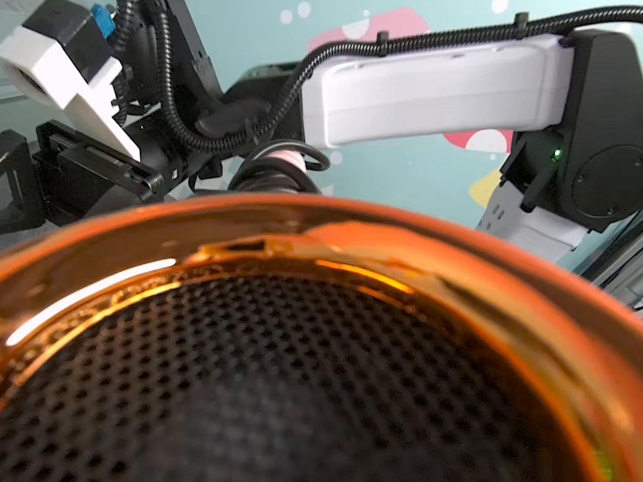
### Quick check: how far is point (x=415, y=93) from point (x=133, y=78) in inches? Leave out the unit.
7.6

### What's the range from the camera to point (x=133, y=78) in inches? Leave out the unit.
10.3

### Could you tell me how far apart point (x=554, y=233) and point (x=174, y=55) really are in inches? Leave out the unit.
12.3

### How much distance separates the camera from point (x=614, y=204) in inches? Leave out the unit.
13.1

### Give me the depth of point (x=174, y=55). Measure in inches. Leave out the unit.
10.8

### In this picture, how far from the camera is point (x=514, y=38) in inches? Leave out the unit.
11.8

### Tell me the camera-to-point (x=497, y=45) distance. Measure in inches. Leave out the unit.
11.8

